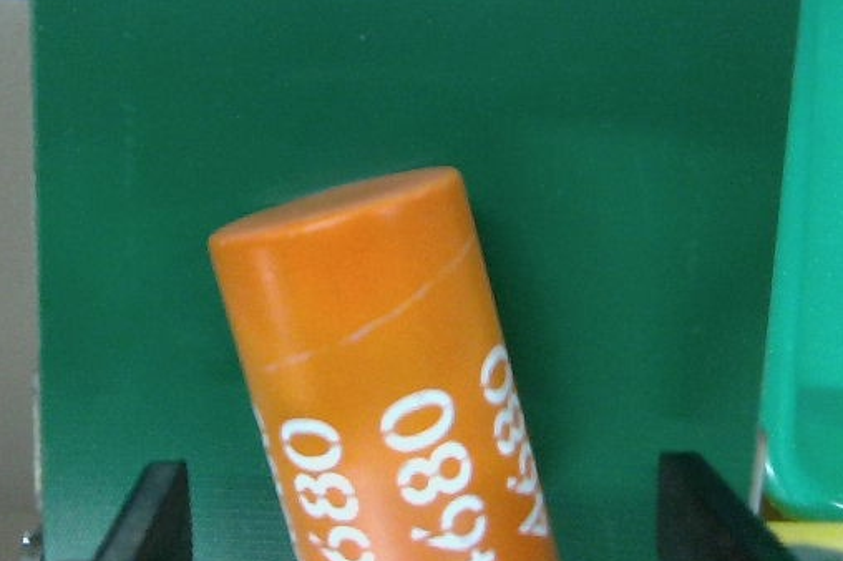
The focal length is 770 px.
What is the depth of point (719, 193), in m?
0.15
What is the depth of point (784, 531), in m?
0.20
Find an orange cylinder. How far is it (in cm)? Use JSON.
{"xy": [355, 292], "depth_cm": 12.1}
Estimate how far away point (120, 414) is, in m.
0.16
